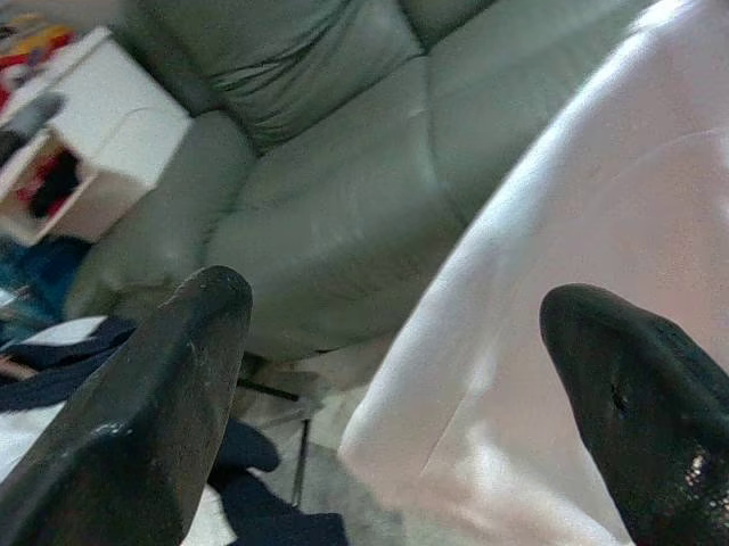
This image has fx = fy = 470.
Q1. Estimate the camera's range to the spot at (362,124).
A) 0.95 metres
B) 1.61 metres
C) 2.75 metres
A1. A)

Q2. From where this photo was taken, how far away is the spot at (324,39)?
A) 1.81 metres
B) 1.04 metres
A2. B)

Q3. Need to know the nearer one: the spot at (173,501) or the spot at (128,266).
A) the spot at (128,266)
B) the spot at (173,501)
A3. B)

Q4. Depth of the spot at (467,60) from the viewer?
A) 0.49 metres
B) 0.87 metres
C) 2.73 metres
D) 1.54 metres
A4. B)

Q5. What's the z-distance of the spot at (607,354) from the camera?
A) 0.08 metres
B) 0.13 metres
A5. A)

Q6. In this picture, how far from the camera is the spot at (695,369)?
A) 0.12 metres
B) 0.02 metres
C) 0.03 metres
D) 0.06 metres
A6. D)

